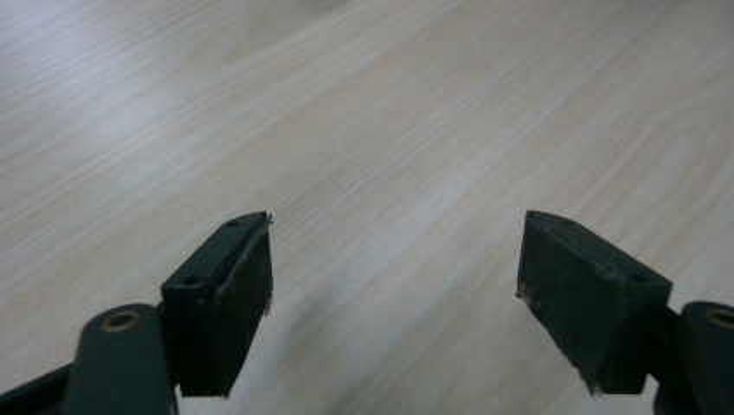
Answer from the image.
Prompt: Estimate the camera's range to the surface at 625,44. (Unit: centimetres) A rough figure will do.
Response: Around 18 centimetres.

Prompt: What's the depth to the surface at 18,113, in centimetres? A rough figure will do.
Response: Around 17 centimetres.

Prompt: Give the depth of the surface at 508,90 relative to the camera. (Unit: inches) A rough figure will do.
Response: Around 7 inches.

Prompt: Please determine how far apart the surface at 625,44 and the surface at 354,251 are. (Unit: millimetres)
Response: Around 172 millimetres.

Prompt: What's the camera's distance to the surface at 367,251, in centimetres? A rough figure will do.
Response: Around 13 centimetres.

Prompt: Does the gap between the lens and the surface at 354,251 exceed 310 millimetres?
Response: Nope.

